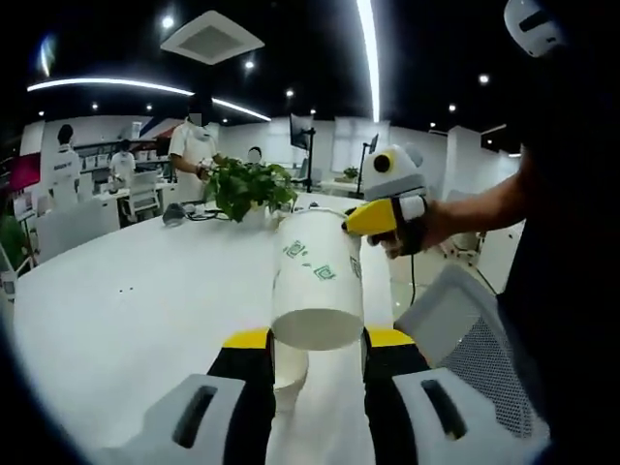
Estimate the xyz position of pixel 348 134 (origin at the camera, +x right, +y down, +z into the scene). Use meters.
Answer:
(0.977, -2.852, 5.451)

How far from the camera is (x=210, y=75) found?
2.788 metres

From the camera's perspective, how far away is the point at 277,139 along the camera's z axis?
223.55 inches

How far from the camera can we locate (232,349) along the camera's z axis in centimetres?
8.0

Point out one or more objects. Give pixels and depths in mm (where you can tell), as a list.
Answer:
- potted plant [248, 188]: 738 mm
- mesh chair [466, 329]
- paper cup [318, 281]: 106 mm
- white table [127, 291]

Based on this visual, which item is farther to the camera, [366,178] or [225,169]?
[225,169]

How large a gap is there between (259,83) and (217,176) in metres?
4.230

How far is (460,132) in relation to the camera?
11.777 feet

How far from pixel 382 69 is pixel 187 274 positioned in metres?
3.975

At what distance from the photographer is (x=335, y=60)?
103.00 inches

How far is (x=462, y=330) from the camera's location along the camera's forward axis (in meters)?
0.247

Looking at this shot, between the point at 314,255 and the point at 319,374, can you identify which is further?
the point at 319,374

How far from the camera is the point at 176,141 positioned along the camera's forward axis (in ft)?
3.714

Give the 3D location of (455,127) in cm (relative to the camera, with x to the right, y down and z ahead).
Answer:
(342.8, -254.1, 362.0)

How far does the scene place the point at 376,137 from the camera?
8.941 ft

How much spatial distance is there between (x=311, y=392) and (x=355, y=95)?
5.227 metres

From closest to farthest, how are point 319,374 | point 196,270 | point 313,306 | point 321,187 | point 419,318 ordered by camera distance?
point 313,306
point 319,374
point 419,318
point 196,270
point 321,187

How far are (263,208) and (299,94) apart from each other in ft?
15.271
